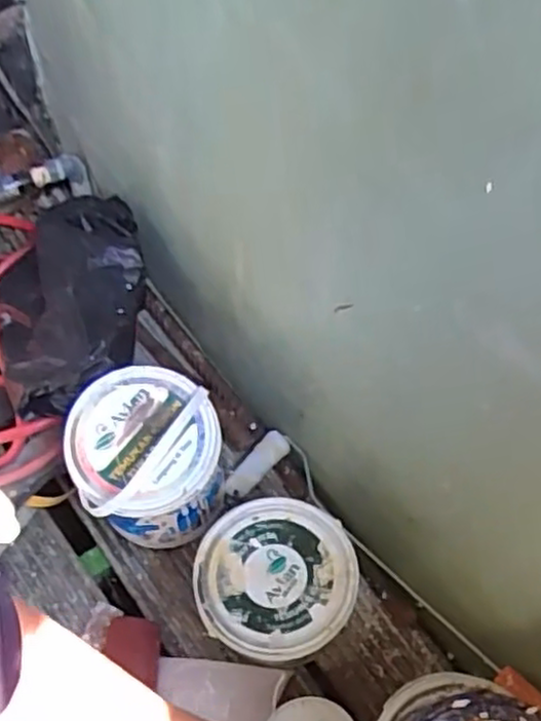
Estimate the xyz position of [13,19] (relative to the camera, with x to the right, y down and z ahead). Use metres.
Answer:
(-0.314, -0.389, 1.019)

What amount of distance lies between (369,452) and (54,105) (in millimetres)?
658

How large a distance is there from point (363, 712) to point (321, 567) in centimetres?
24.7

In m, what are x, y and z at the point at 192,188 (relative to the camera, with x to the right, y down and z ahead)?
(-0.097, -0.191, 0.979)

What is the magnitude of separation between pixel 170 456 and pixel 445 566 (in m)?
0.329

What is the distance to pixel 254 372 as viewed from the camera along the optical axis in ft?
3.349

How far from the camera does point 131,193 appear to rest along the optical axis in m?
1.105

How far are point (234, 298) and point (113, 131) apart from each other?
295mm

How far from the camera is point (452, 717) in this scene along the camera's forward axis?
1.836ft

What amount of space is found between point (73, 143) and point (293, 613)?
2.469 ft

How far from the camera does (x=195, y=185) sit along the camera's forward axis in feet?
3.189

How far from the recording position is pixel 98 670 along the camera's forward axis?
0.313m

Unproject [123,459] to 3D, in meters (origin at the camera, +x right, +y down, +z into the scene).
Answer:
(-0.169, 0.118, 0.845)

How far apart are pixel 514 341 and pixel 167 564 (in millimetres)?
610

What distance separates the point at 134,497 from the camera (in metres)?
0.800

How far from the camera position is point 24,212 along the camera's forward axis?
121.2 cm

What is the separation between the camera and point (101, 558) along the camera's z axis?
993 mm

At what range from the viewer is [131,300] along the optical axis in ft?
3.194
